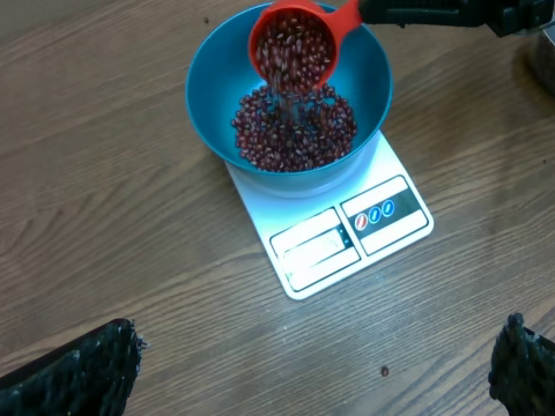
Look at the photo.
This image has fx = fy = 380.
(1) Is the tool tip closer to the blue bowl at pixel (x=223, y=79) or the white scale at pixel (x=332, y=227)?
Solution: The white scale
(2) In the end effector's frame, what displacement reaches the orange scoop?
Solution: 1.4 cm to the right; 7.5 cm up; 21.2 cm forward
